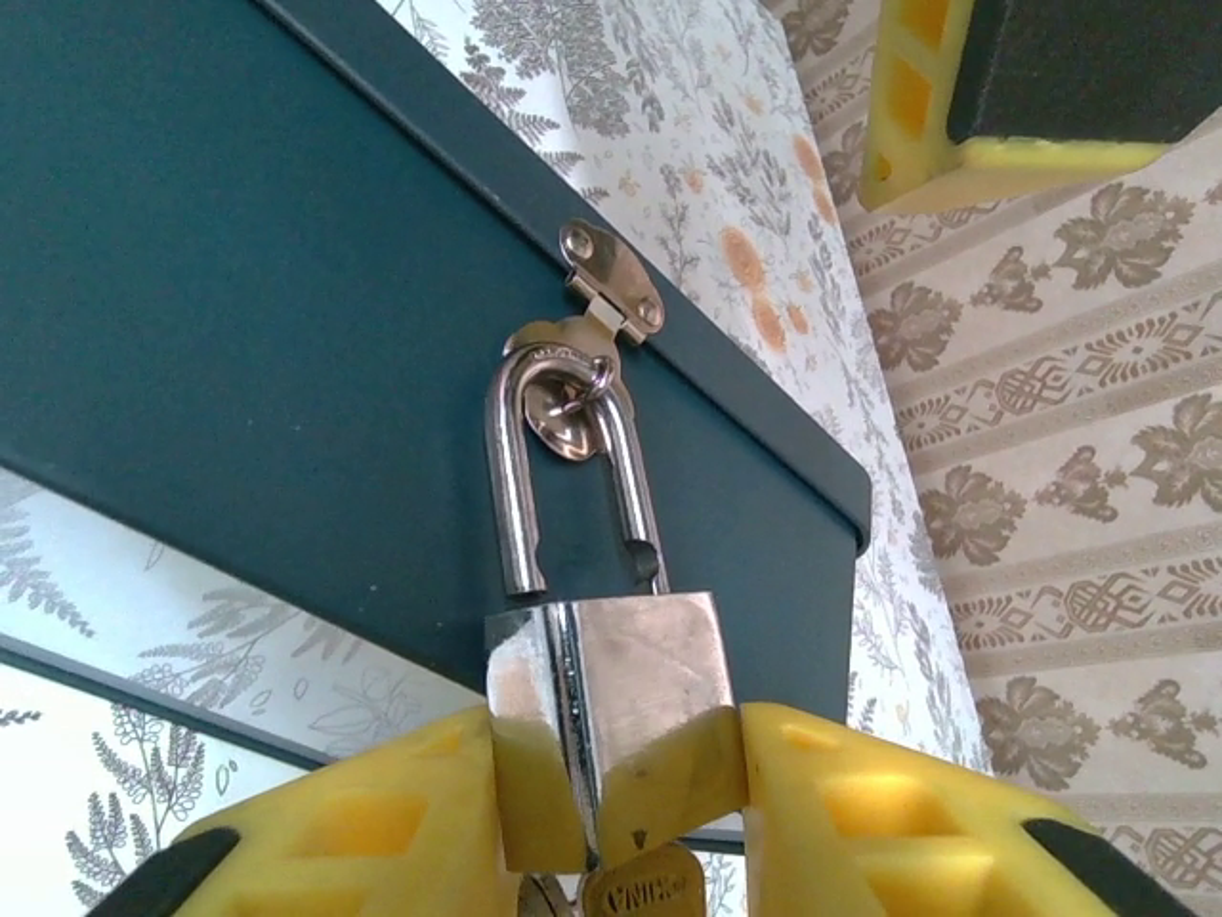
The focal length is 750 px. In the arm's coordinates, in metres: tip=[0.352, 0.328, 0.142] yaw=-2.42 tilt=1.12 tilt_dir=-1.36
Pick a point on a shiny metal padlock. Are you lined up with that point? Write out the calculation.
Shiny metal padlock: at (611, 669)
Spot straight below the gripper: (626, 742)
Offset right in the image ≈ -0.011 m
Offset up in the image ≈ 0.007 m
Image right, in the arm's axes = (cos(yaw), sin(yaw)) = (cos(-2.42), sin(-2.42)) = (-0.751, -0.661)
Image up, in the arm's axes = (-sin(yaw), cos(yaw)) = (0.661, -0.751)
Move = offset right * image right + offset up * image up = -0.011 * (-0.751, -0.661) + 0.007 * (0.661, -0.751) = (0.013, 0.002) m
Goal = tip + move = (0.352, 0.328) + (0.013, 0.002) = (0.365, 0.330) m
Distance to move = sqrt(0.013^2 + 0.002^2) = 0.013 m
Lined up (within 0.02 m)? 0.013 < 0.02, so yes
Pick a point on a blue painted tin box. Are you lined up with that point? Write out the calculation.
Blue painted tin box: at (249, 306)
Spot straight below the gripper: (626, 742)
Offset right in the image ≈ -0.053 m
Offset up in the image ≈ 0.043 m
Image right, in the arm's axes = (cos(yaw), sin(yaw)) = (cos(-2.42), sin(-2.42)) = (-0.751, -0.661)
Image up, in the arm's axes = (-sin(yaw), cos(yaw)) = (0.661, -0.751)
Move = offset right * image right + offset up * image up = -0.053 * (-0.751, -0.661) + 0.043 * (0.661, -0.751) = (0.068, 0.003) m
Goal = tip + move = (0.352, 0.328) + (0.068, 0.003) = (0.420, 0.331) m
Distance to move = sqrt(0.068^2 + 0.003^2) = 0.068 m
Lined up (within 0.02 m)? 0.068 >= 0.02, so no
